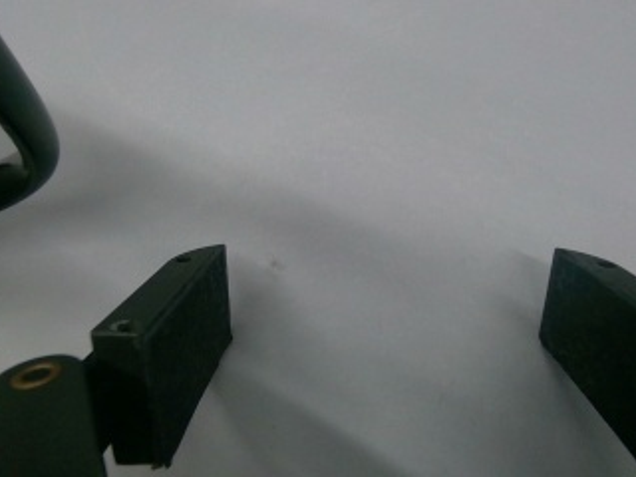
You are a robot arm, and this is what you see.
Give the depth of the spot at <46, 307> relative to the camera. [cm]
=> 10.9 centimetres
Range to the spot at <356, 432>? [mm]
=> 91 millimetres
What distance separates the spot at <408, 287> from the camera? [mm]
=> 107 millimetres
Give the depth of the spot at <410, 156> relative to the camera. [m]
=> 0.128 metres
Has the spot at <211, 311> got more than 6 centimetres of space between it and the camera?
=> yep
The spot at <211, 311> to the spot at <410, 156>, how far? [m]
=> 0.077 metres
